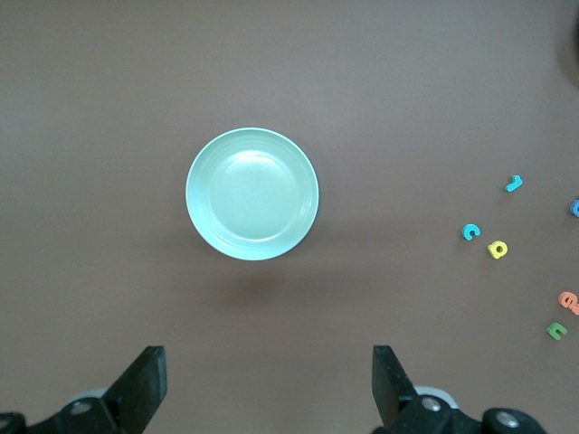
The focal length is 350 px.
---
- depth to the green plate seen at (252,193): 0.541 metres
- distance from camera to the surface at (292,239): 0.536 metres
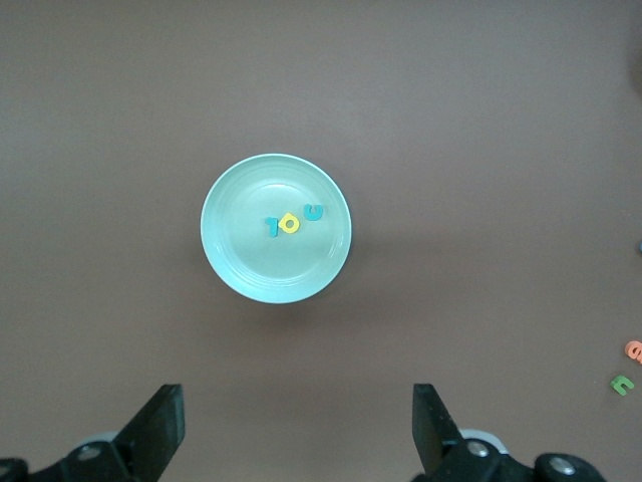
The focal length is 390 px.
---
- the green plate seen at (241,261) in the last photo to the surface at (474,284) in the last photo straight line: 0.327 metres
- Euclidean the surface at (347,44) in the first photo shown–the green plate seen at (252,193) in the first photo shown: 0.261 metres
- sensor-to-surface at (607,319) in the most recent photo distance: 0.549 metres
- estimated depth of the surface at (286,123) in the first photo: 0.529 metres
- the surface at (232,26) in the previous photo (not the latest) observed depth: 0.507 metres
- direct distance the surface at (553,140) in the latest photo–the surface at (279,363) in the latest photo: 0.484 metres
